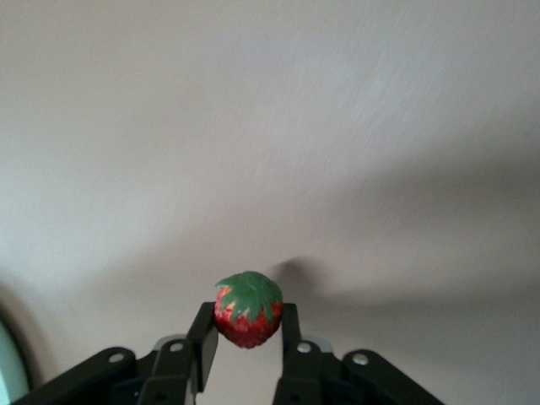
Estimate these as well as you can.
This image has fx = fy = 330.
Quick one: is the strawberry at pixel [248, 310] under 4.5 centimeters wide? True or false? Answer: True.
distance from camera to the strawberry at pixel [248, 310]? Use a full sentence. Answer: The camera sees the strawberry at pixel [248, 310] at a depth of 13.6 centimeters.
